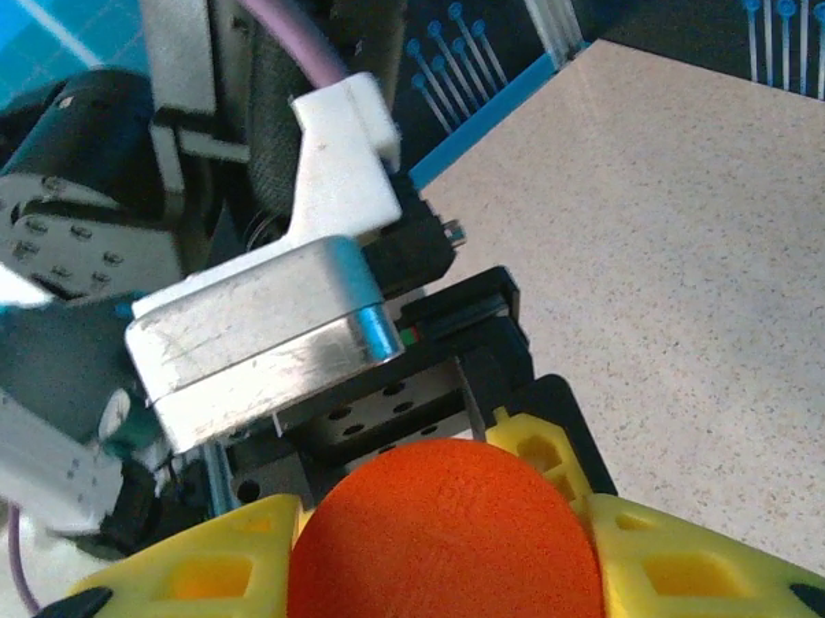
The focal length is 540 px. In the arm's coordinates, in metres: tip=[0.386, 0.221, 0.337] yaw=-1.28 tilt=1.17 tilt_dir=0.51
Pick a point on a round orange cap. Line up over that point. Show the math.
Round orange cap: pixel (446, 555)
Where the gripper would land: (448, 526)
Error right in the picture ≈ 0.009 m
Error up in the picture ≈ -0.010 m
Picture right, in the arm's axes = (cos(yaw), sin(yaw)) = (cos(-1.28), sin(-1.28)) = (0.287, -0.958)
Picture up, in the arm's axes = (-sin(yaw), cos(yaw)) = (0.958, 0.287)
Move = error right * picture right + error up * picture up = 0.009 * (0.287, -0.958) + (-0.010) * (0.958, 0.287) = (-0.007, -0.011) m
Goal = tip + move = (0.386, 0.221) + (-0.007, -0.011) = (0.379, 0.210) m
Length of the move = sqrt((-0.007)^2 + (-0.011)^2) = 0.013 m
Lined up to begin with (within 0.02 m)? 0.013 < 0.02, so yes
